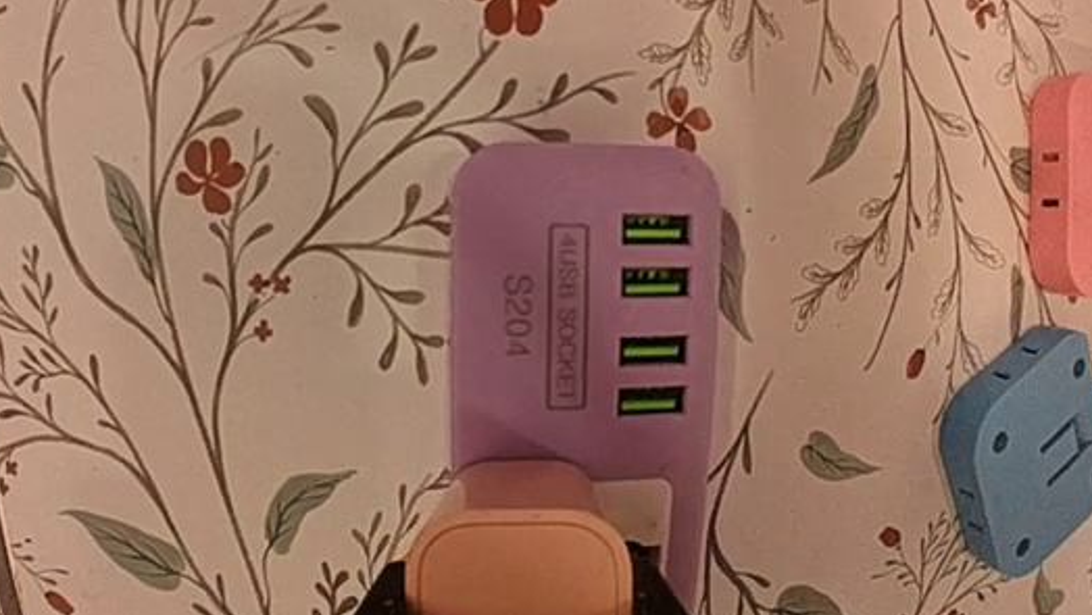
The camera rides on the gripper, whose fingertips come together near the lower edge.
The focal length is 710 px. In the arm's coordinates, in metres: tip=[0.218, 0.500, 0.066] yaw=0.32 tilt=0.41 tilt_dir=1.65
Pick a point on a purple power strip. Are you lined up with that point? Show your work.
Purple power strip: pixel (574, 294)
Going straight down, the gripper lands at: (518, 591)
Gap right in the image ≈ 0.014 m
Gap up in the image ≈ 0.039 m
Image right, in the arm's axes = (cos(yaw), sin(yaw)) = (cos(0.32), sin(0.32)) = (0.949, 0.315)
Image up, in the arm's axes = (-sin(yaw), cos(yaw)) = (-0.315, 0.949)
Move = gap right * image right + gap up * image up = 0.014 * (0.949, 0.315) + 0.039 * (-0.315, 0.949) = (0.001, 0.041) m
Target = tip + move = (0.218, 0.500) + (0.001, 0.041) = (0.219, 0.541) m
Distance to move = sqrt(0.001^2 + 0.041^2) = 0.041 m
Lined up (within 0.02 m)? 0.041 >= 0.02, so no
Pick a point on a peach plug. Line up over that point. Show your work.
Peach plug: pixel (526, 553)
Going straight down, the gripper lands at: (518, 591)
Gap right in the image ≈ -0.001 m
Gap up in the image ≈ 0.014 m
Image right, in the arm's axes = (cos(yaw), sin(yaw)) = (cos(0.32), sin(0.32)) = (0.949, 0.315)
Image up, in the arm's axes = (-sin(yaw), cos(yaw)) = (-0.315, 0.949)
Move = gap right * image right + gap up * image up = -0.001 * (0.949, 0.315) + 0.014 * (-0.315, 0.949) = (-0.005, 0.013) m
Target = tip + move = (0.218, 0.500) + (-0.005, 0.013) = (0.213, 0.513) m
Distance to move = sqrt((-0.005)^2 + 0.013^2) = 0.014 m
Lined up to begin with (within 0.02 m)? 0.014 < 0.02, so yes
